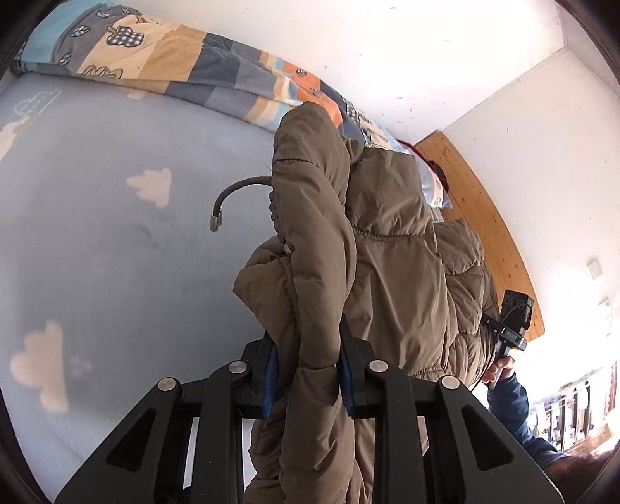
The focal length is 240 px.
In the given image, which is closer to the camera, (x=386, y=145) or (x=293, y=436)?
(x=293, y=436)

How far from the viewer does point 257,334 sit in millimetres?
288

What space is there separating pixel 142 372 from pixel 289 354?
19.0 cm

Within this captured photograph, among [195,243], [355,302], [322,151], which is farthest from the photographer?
[195,243]

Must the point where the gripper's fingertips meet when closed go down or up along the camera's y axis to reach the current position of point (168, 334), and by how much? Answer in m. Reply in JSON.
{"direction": "down", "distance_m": 0.047}

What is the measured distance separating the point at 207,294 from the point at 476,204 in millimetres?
1320

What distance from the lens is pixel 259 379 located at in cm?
7.3

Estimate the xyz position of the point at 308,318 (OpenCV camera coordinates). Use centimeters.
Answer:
(0.0, 2.3, 8.8)

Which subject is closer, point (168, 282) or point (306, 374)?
point (306, 374)

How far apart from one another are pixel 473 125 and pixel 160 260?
1650 mm

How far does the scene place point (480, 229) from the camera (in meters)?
1.013

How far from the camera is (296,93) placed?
55.1 centimetres

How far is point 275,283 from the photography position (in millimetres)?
100

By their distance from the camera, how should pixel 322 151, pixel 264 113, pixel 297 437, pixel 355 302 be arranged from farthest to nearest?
pixel 264 113 → pixel 355 302 → pixel 322 151 → pixel 297 437

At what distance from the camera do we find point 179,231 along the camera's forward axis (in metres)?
0.283

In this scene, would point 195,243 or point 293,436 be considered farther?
point 195,243

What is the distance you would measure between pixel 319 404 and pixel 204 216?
310 mm

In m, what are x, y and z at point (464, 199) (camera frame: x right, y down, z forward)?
(0.851, -0.316, 1.081)

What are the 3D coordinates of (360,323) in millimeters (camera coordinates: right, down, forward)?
(32, 41, 141)

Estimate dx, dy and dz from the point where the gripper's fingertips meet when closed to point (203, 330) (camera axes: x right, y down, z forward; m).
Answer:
(-0.119, 0.048, 0.112)

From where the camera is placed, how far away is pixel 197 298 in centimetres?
25.8

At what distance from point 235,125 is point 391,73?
35.50 inches

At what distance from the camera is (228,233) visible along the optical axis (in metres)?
0.336

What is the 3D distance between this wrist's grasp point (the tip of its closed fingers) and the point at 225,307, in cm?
18.0

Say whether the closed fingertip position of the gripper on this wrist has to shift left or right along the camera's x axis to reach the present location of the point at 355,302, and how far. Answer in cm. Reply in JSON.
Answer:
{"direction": "right", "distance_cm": 2.9}

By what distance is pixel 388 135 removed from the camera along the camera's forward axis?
3.031ft

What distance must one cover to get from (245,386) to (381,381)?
0.045 metres
